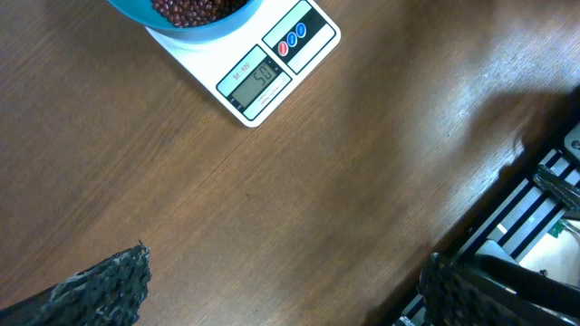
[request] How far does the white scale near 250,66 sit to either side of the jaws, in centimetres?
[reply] Left 4 centimetres.
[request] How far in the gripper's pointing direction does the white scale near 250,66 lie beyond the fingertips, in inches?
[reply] About 11 inches.
